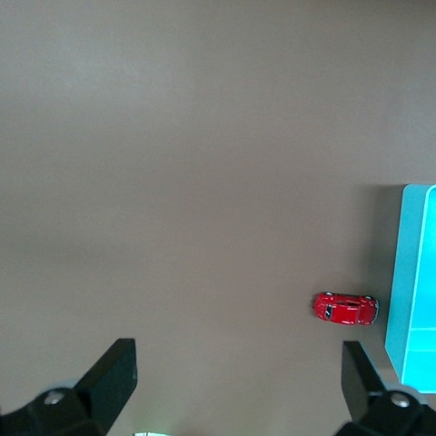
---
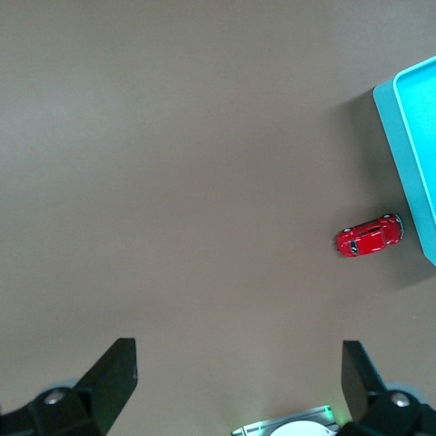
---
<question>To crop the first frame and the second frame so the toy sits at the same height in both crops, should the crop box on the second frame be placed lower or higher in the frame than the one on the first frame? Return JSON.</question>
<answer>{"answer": "higher"}</answer>
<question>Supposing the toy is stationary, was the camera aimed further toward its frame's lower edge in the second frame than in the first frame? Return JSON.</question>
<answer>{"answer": "yes"}</answer>
